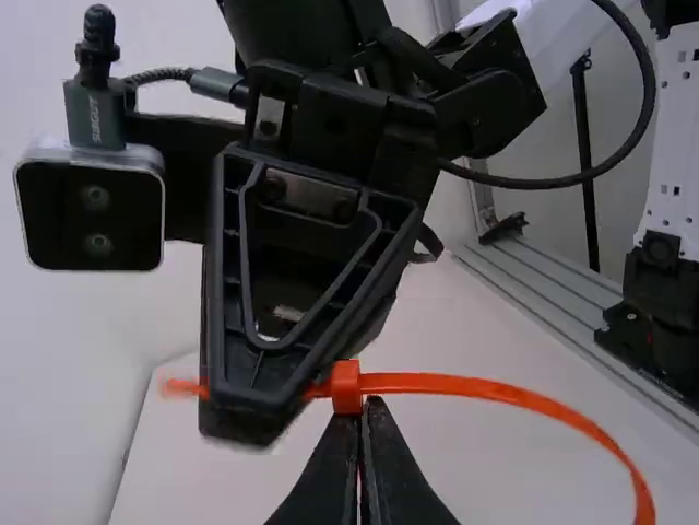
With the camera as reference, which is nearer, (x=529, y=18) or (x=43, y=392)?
(x=529, y=18)

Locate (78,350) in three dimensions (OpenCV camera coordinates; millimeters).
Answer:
(-461, 138, 693)

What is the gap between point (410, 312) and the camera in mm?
788

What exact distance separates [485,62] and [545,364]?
464 millimetres

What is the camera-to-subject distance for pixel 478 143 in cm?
21.7

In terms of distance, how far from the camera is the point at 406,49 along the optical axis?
0.20 meters

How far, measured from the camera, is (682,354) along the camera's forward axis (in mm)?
417

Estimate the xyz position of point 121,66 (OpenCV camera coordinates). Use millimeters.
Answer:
(-390, -329, 694)

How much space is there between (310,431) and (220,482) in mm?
135

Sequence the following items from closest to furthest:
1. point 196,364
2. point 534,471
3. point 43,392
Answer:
point 534,471 < point 43,392 < point 196,364

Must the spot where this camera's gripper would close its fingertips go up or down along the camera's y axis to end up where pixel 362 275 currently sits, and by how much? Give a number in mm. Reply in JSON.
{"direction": "up", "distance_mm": 32}

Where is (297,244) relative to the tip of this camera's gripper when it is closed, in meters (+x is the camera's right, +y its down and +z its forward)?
(-0.019, -0.041, 0.034)

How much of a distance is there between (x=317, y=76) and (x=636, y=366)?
0.51 metres

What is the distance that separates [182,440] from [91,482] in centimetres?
12.7

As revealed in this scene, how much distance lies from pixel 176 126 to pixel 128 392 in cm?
78.3

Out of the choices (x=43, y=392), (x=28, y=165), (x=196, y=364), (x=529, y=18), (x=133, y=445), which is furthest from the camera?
(x=196, y=364)

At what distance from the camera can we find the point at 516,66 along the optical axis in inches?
8.94

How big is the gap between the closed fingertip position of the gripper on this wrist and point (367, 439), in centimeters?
2.2

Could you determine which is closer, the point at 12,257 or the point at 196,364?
the point at 12,257

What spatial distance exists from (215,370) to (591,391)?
0.55m

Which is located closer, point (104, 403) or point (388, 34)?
point (388, 34)

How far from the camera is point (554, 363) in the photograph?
0.57 meters

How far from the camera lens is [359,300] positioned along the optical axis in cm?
10.4

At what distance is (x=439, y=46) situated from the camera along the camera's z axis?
0.25 m

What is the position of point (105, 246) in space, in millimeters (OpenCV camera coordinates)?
(-88, -7, 147)

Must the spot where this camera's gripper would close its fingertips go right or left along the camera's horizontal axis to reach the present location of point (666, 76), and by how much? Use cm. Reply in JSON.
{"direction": "right", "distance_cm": 24.6}

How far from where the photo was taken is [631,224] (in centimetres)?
91.4
